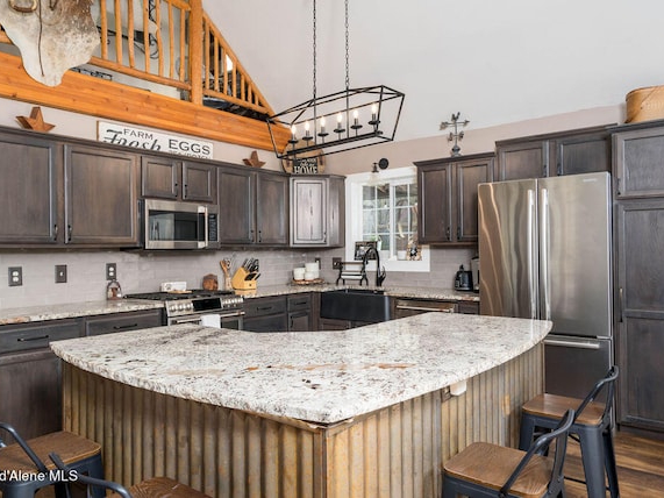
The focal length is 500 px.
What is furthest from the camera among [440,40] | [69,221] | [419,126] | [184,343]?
[419,126]

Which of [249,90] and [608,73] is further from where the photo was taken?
[249,90]

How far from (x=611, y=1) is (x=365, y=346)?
3246 millimetres

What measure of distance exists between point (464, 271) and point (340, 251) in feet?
5.60

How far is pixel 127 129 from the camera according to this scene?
440 cm

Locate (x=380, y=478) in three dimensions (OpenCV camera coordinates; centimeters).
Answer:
(14, 66, 143)

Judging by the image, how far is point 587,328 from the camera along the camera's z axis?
3581mm

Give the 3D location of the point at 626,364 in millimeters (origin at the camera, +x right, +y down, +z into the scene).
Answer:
(2045, 805, 3505)

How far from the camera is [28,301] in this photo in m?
3.71

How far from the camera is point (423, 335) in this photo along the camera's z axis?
2.21 meters

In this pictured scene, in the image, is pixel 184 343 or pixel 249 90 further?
pixel 249 90

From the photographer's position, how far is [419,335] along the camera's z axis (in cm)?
221

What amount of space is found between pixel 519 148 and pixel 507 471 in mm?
3240

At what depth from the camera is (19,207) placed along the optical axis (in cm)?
336

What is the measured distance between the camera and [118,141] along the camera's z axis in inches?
170

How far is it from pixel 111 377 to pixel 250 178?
366 centimetres

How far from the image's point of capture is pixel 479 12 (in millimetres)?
3979

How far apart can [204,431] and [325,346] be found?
1.90 ft

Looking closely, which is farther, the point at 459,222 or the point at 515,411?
the point at 459,222

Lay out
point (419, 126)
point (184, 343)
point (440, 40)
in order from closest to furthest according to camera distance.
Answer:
1. point (184, 343)
2. point (440, 40)
3. point (419, 126)

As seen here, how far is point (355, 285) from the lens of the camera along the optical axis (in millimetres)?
5673

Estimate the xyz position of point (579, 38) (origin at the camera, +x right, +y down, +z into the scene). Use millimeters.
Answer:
(1902, -1613, 3868)

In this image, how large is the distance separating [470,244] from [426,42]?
187 centimetres
